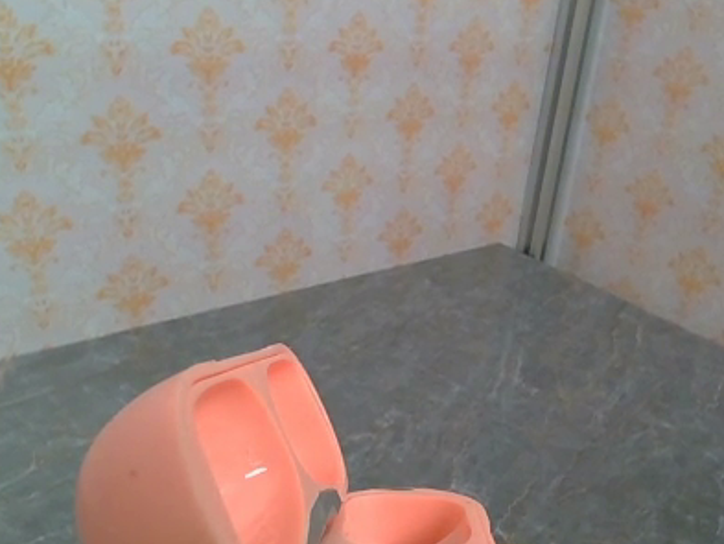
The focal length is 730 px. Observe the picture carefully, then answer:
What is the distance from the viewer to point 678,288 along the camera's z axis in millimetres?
759

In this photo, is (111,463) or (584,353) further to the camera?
(584,353)

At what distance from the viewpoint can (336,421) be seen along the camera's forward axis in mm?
509

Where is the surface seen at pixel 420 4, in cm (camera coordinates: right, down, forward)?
(5.5, -24.4, 67.9)

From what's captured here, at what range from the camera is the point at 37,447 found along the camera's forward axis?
0.461 metres

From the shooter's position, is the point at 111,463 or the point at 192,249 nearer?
the point at 111,463

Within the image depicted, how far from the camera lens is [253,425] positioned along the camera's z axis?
78 mm

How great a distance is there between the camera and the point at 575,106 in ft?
2.653

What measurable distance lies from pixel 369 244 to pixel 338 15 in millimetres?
223

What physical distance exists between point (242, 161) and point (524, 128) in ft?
1.165

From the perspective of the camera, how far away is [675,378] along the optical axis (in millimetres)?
598

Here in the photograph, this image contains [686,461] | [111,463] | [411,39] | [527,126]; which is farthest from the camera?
[527,126]

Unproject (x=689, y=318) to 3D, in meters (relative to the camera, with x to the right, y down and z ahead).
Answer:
(0.348, 0.049, 0.751)

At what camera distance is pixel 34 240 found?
1.774 feet

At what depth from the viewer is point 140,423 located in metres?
0.063

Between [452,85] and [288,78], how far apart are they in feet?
0.629

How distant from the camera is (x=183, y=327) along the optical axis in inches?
24.29

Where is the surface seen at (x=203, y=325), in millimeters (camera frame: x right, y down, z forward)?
(-135, 46, 623)

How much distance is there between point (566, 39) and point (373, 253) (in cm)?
31.3

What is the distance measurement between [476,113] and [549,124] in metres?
0.107

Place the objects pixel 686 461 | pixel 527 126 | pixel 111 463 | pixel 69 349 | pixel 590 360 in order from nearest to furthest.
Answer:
pixel 111 463 → pixel 686 461 → pixel 69 349 → pixel 590 360 → pixel 527 126

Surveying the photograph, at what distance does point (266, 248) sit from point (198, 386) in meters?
0.607

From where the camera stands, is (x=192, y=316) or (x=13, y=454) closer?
(x=13, y=454)
